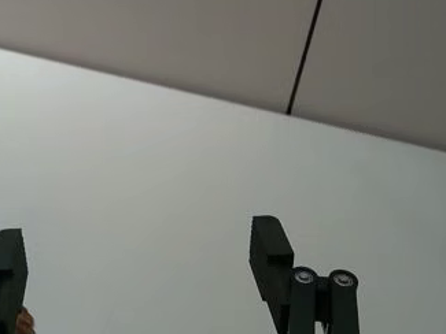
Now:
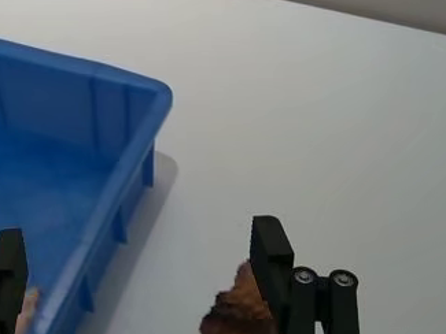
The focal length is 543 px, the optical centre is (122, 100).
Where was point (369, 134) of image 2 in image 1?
[181, 192]
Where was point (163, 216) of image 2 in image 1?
out of view
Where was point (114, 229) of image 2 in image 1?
out of view
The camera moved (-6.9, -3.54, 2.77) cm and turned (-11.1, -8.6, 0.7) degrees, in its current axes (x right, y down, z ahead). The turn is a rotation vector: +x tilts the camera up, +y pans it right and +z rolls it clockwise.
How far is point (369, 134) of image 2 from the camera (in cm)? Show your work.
In image 1: (181, 192)
Lens distortion: small
Without the rotation = (181, 192) rotated by (11.1, 8.6, -0.7) degrees = (265, 86)
Parallax in x = 265 − 369 = -104 px
Pixels from centre = 265 − 122 = 143 px
Depth = (focal length × move right − pixels from centre × move ahead) ÷ parallax = (543 × (-6.9) − 143 × 2.77) ÷ (-104) = (-3746.7 − 396.11) ÷ (-104) = -4142.81 ÷ (-104) = 39.8 cm
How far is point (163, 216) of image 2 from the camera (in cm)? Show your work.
In image 1: out of view, so can't triangulate
Depth ≈ 34.1 cm
